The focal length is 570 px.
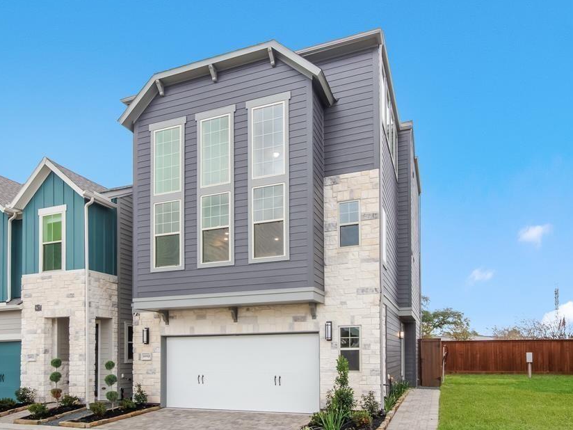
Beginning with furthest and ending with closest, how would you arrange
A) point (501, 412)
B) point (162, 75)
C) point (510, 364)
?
point (510, 364), point (162, 75), point (501, 412)

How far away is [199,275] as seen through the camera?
13988 mm

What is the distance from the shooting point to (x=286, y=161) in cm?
1347

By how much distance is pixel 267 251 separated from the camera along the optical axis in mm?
13421

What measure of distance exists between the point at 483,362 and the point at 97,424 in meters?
18.8

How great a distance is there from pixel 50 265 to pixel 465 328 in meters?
36.9

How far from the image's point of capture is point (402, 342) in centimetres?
1926

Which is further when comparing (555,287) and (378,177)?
(555,287)

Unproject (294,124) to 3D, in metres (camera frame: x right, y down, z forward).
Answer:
(0.19, -2.16, 13.50)

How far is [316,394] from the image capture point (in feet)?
44.0

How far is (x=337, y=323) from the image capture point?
13337mm

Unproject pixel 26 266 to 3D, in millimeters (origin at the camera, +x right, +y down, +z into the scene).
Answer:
(-7612, 1513, 16381)

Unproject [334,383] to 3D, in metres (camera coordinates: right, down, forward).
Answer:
(1.10, 3.88, 13.06)

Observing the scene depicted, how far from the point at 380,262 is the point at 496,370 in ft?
50.7

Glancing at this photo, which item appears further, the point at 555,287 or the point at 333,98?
the point at 555,287

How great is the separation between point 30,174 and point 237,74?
268 inches

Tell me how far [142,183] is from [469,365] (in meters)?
18.0

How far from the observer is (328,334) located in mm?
13275

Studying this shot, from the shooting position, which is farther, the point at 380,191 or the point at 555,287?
the point at 555,287

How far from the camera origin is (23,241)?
16.5 meters

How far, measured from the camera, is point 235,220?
13837mm

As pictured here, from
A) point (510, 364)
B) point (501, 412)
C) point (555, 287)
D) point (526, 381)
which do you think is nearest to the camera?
point (501, 412)

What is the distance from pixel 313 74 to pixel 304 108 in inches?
31.8
